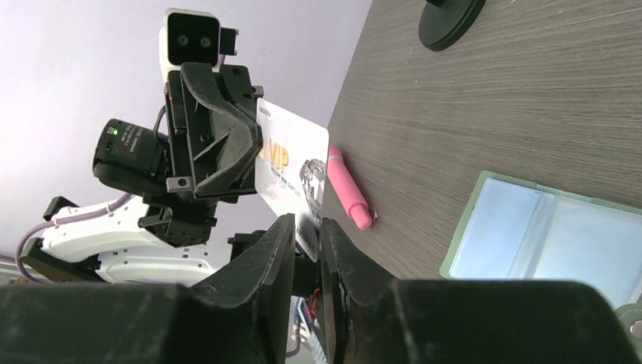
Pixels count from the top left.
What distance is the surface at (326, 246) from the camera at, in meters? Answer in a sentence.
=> The z-distance from the camera to the surface at (326, 246) is 0.11 m.
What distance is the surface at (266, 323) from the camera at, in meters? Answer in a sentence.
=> The z-distance from the camera to the surface at (266, 323) is 0.08 m.
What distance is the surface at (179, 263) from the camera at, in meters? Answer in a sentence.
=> The z-distance from the camera to the surface at (179, 263) is 0.50 m.
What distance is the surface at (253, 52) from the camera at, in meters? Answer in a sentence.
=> The z-distance from the camera to the surface at (253, 52) is 0.74 m.
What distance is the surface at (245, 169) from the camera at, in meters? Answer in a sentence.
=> The z-distance from the camera to the surface at (245, 169) is 0.22 m.
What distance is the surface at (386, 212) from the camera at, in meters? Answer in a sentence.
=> The z-distance from the camera to the surface at (386, 212) is 0.46 m.
